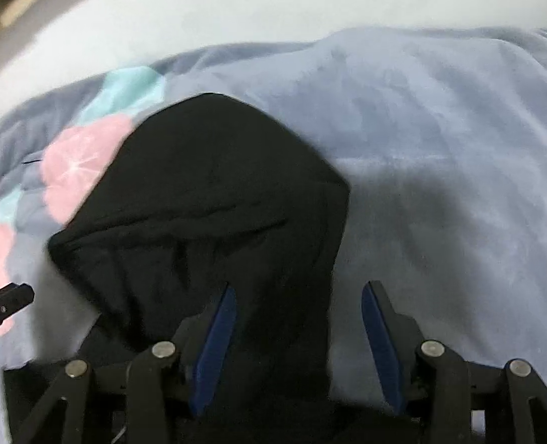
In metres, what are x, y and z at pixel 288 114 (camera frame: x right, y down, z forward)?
(0.012, -0.095, 0.262)

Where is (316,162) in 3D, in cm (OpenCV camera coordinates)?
(3.1, -4.3, 22.0)

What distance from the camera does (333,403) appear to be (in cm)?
18.8

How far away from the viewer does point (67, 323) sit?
275 mm

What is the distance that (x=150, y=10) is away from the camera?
11.51 inches

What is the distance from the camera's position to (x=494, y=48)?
23.0 cm

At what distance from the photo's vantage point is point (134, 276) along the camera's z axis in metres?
0.23

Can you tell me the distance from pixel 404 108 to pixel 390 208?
90 millimetres

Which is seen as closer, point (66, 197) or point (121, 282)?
point (121, 282)

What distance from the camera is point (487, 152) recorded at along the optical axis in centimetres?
20.7

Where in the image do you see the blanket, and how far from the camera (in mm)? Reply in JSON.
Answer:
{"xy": [502, 156], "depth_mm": 202}

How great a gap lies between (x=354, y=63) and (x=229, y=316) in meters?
0.26

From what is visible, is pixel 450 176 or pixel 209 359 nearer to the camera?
pixel 209 359

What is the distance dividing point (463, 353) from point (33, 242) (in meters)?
0.50

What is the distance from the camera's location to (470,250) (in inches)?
7.69

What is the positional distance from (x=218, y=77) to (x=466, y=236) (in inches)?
11.51

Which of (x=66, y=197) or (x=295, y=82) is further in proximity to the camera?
(x=66, y=197)

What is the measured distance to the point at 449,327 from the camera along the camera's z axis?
0.18 metres
